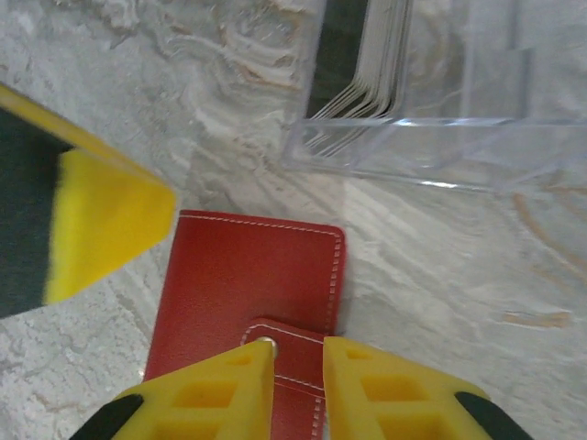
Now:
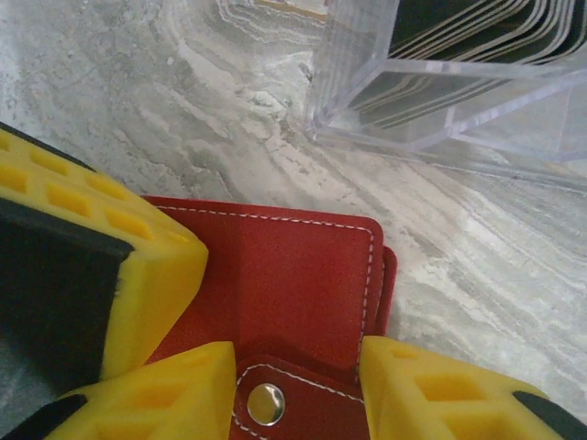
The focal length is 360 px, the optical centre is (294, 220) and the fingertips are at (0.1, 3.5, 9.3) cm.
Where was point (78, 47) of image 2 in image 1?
[131, 117]
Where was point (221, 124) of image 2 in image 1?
[224, 161]
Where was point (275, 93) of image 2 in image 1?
[260, 138]
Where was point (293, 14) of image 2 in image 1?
[270, 87]
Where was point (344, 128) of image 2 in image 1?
[302, 159]
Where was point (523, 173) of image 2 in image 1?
[424, 181]
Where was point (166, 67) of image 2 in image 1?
[188, 126]
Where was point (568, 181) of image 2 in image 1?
[454, 184]
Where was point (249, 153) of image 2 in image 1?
[243, 179]
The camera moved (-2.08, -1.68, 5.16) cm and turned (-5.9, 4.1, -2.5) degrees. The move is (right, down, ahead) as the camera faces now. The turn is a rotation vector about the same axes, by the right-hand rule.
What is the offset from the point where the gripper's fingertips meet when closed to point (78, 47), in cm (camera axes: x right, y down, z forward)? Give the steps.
Match in image 1: (131, 117)
Lens distortion: small
Corrected for the turn = (131, 117) rotated by (5.9, -4.1, 2.5) degrees = (98, 63)
Shift in x = 98 - 78 = 20 px
Pixels from centre = 98 - 294 = -196 px
Depth = (focal length * move right - pixels from centre * move ahead) / shift = (360 * (-2.08) - (-196) * 5.16) / 20 = (-748.8 - (-1011.36)) / 20 = 262.56 / 20 = 13.1 cm
Right of the camera ~ -8.0 cm
Down from the camera ~ -6.4 cm
Offset = (right, down, depth) - fingertips = (-8.0, -6.4, 13.1) - (0.1, 3.5, 9.3) = (-8.1, -9.9, 3.8) cm
Between the fingers? no
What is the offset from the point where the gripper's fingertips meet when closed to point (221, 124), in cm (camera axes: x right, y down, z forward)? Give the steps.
Match in image 1: (224, 161)
Lens distortion: small
Corrected for the turn = (224, 161) rotated by (5.9, -4.1, 2.5) degrees = (198, 117)
Shift in x = 198 - 221 = -23 px
Pixels from centre = 198 - 294 = -96 px
Depth = (focal length * move right - pixels from centre * move ahead) / shift = (360 * (-2.08) - (-96) * 5.16) / (-23) = (-748.8 - (-495.36)) / (-23) = -253.44 / (-23) = 11.0 cm
Right of the camera = (x - centre x) * depth / focal length = (221 - 294) * 11.0 / 360 = -2.2 cm
Down from the camera = (y - centre y) * depth / focal length = (124 - 220) * 11.0 / 360 = -2.9 cm
Offset = (right, down, depth) - fingertips = (-2.2, -2.9, 11.0) - (0.1, 3.5, 9.3) = (-2.3, -6.4, 1.7) cm
Between the fingers? no
